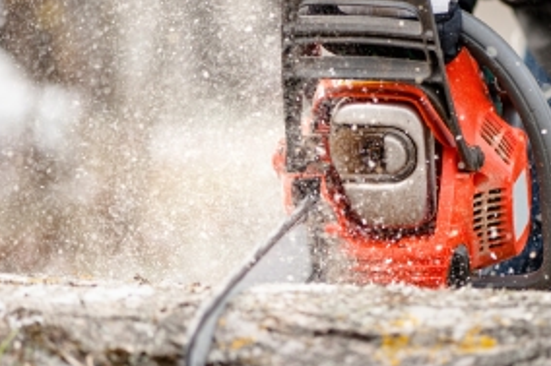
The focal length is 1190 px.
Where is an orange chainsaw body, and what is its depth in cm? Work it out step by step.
Position in the image: (458, 192)
Edges: (278, 173), (530, 192)
Size in the image = √((530 − 278)² + (192 − 173)²) = 253 px
Real size ≈ 19.4 cm
Distance = focal length × real size / size in the image = 1190 × 19.4 / 253 = 91.2 cm
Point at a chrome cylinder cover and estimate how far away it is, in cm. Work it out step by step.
Position in the image: (385, 163)
Edges: (357, 103), (412, 225)
Size in the image = √((412 − 357)² + (225 − 103)²) = 134 px
Real size ≈ 10.1 cm
Distance = focal length × real size / size in the image = 1190 × 10.1 / 134 = 89.7 cm
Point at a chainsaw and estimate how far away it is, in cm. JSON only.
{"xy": [400, 153], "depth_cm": 88.6}
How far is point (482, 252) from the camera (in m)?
0.94
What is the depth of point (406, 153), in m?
0.89
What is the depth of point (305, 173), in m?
0.91
